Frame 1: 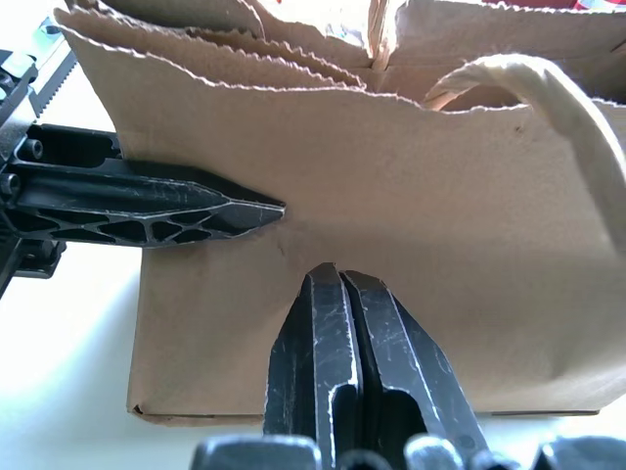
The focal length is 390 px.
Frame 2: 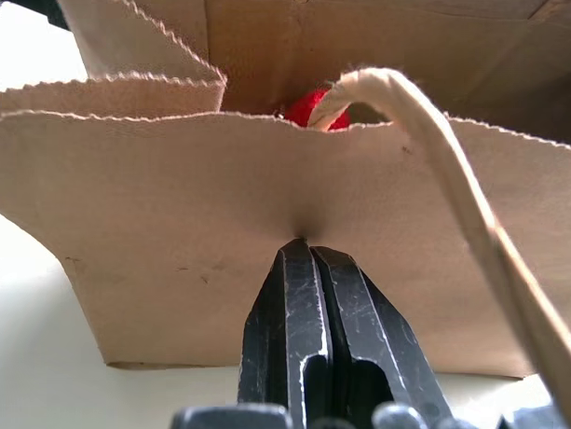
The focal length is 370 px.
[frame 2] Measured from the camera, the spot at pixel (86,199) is 3.1 inches away.
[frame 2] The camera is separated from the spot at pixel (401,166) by 3.0 inches.
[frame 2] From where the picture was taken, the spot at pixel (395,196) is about 3.3 inches away.
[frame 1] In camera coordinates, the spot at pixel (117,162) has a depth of 3.9 inches.
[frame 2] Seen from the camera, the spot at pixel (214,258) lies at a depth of 3.9 inches.
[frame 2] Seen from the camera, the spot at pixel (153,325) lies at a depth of 4.9 inches.
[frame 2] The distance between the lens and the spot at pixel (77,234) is 3.5 inches.
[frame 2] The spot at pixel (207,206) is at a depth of 3.3 inches.
